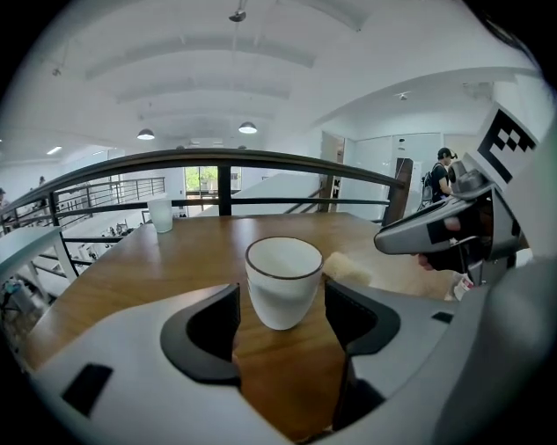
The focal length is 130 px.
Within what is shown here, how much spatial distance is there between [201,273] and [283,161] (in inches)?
22.36

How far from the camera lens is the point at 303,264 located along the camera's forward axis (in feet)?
0.486

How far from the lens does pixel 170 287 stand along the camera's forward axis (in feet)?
0.568

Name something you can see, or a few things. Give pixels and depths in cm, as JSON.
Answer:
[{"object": "dark railing", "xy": [218, 159], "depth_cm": 51.0}, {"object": "cup", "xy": [282, 280], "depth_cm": 9.7}]

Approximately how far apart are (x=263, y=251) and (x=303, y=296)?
0.213ft

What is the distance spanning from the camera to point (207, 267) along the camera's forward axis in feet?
0.765

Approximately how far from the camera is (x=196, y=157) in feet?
1.552

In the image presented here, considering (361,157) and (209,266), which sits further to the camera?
(361,157)

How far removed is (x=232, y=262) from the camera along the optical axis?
0.257m

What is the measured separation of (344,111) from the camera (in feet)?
5.596

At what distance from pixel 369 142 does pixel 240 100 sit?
12.590 feet

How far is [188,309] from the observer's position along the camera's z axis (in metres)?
0.062

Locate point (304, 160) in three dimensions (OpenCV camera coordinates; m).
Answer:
(0.133, -0.316, 0.631)

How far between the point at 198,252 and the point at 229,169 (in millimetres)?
415

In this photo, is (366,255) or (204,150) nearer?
(366,255)

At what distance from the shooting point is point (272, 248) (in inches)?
6.10

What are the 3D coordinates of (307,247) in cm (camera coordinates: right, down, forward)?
(3.3, 2.9, 14.9)

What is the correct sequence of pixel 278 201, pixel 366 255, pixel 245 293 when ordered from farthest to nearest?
1. pixel 278 201
2. pixel 366 255
3. pixel 245 293
